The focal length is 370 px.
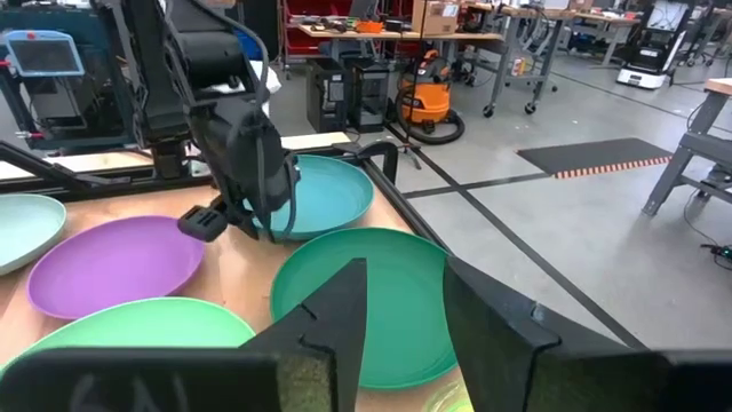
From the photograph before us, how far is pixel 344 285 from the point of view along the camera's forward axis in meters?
0.084

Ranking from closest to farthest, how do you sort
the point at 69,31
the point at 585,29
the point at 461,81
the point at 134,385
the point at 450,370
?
the point at 134,385 < the point at 450,370 < the point at 69,31 < the point at 461,81 < the point at 585,29

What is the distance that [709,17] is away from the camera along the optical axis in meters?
4.707

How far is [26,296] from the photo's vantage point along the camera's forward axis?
0.442 m

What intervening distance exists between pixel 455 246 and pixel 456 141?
57.42 inches

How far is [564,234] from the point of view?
2121 millimetres

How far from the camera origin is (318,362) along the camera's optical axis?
0.050 m

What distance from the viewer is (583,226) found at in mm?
2202

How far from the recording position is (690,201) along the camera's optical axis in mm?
2504

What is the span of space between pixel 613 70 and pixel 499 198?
4.706m

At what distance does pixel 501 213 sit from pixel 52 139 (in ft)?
9.313

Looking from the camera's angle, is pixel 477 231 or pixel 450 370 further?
pixel 477 231

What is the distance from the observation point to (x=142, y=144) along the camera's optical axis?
0.618 meters

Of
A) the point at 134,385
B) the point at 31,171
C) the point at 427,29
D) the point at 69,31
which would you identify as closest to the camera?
the point at 134,385

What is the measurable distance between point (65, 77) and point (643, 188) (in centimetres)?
391.6

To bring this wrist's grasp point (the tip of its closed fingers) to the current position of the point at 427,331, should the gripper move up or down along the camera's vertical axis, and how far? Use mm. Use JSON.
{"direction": "down", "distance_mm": 120}

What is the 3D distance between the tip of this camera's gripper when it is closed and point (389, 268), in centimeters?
39.3

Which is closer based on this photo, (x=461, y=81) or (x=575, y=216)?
(x=575, y=216)

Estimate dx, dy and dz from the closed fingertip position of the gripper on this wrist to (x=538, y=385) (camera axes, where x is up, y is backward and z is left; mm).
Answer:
(-9, 52, -16)

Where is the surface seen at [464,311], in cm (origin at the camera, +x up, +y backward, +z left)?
(-2.4, -8.6, -2.3)

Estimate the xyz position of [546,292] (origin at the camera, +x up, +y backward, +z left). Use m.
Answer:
(-0.392, -1.721, -0.836)

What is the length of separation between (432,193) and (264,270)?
6.536ft

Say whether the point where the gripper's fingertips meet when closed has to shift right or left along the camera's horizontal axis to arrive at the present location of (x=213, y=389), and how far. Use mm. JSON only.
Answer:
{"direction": "left", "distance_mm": 25}

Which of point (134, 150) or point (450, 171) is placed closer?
point (134, 150)

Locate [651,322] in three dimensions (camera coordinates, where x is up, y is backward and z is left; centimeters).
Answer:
(-49.9, -160.7, -124.9)

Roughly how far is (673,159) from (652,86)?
3.494 metres

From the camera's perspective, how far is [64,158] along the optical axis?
0.713 m
